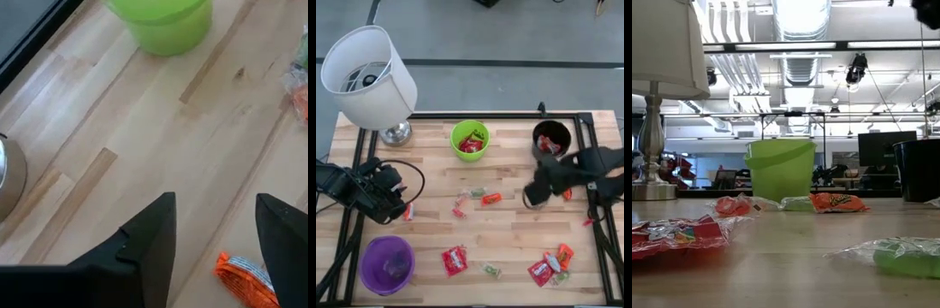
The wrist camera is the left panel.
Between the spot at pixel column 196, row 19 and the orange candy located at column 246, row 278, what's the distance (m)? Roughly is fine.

Around 0.28 m

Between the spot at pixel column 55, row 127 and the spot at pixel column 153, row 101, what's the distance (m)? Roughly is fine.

Around 0.13 m

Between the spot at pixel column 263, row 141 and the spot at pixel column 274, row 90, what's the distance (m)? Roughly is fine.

Around 0.07 m

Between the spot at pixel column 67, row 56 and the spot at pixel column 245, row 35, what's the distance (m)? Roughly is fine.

Around 0.25 m

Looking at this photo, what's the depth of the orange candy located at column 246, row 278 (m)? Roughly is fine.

Around 0.25 m

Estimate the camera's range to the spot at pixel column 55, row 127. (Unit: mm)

Around 389 mm

